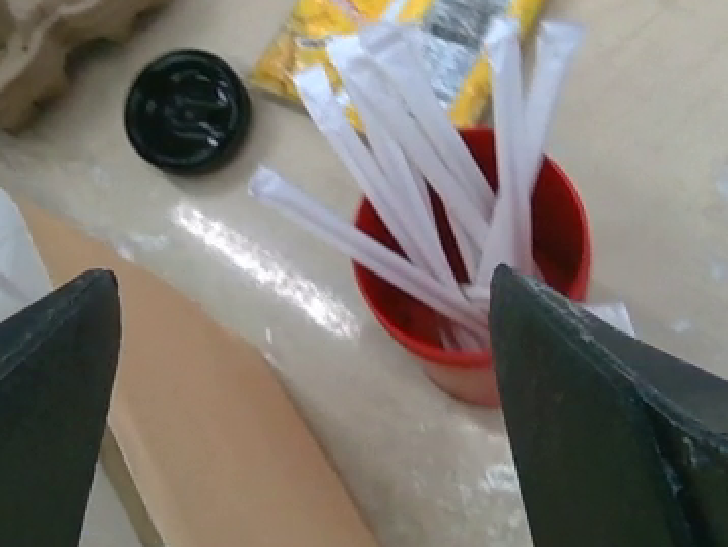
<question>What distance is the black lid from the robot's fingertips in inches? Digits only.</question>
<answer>17.6</answer>
